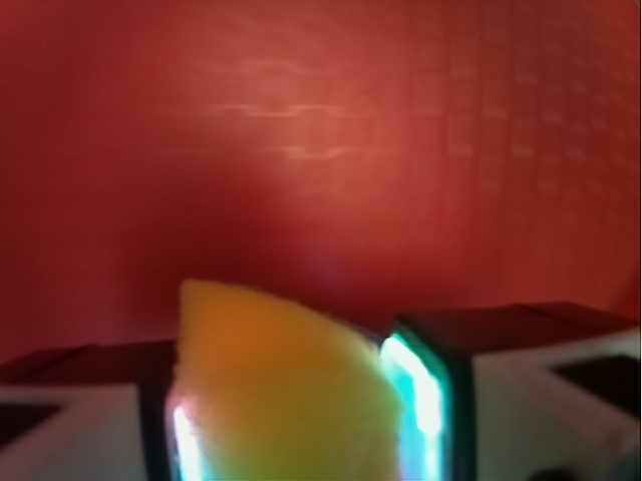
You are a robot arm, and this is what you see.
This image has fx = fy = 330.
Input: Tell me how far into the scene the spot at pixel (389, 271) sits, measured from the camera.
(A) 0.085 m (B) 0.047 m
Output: (A) 0.085 m
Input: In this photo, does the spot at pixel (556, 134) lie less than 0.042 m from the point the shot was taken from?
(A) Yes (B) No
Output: (B) No
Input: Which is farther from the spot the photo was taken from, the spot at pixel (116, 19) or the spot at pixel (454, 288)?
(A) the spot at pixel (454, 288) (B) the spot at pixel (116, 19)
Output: (A) the spot at pixel (454, 288)
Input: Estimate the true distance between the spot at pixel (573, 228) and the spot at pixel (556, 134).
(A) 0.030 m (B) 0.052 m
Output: (A) 0.030 m
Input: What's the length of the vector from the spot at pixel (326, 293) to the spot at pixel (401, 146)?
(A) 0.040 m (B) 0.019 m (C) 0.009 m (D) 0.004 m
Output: (A) 0.040 m
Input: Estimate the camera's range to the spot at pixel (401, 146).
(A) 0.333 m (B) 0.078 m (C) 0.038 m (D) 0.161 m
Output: (B) 0.078 m
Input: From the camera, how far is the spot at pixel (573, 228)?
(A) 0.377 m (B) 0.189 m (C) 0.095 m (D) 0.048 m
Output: (C) 0.095 m
